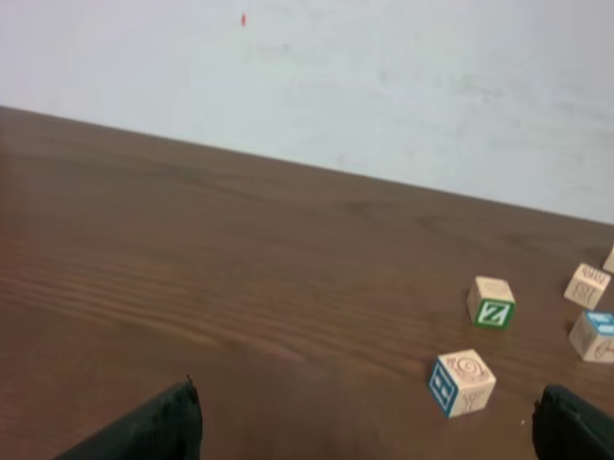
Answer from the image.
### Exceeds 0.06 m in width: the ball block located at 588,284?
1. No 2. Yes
1

